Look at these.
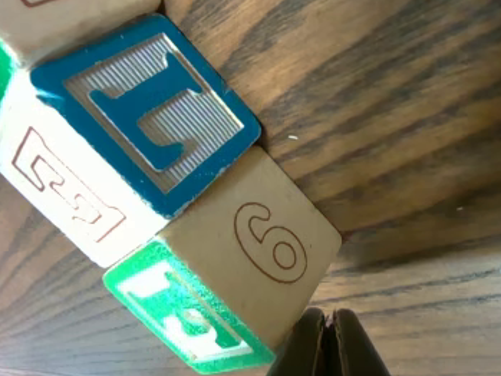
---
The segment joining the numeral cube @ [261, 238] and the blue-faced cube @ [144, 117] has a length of 1.2 in.
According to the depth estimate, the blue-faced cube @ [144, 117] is 3.1 in from the camera.
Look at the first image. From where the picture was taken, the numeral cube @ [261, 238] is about 3.5 in away.
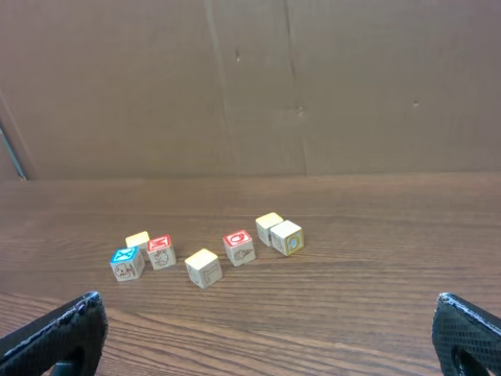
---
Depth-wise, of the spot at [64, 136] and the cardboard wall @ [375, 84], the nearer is the cardboard wall @ [375, 84].
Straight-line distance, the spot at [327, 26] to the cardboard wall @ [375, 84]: 4.7 in.
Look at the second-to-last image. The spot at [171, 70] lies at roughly 3.3 in from the camera.
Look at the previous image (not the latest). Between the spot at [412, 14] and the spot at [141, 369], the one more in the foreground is the spot at [412, 14].
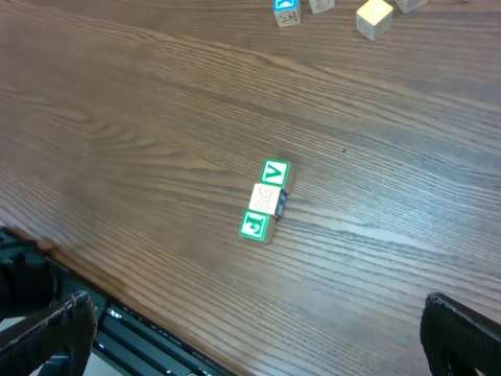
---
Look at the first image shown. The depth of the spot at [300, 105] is 3.4 in.
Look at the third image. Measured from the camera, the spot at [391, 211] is 13.9 in away.
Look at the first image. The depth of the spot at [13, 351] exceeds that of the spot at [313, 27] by 9.3 in.
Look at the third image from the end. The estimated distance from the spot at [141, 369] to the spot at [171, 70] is 6.6 in.
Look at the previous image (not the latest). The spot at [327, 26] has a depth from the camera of 20.8 in.
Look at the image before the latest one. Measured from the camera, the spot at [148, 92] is 28.0 in away.
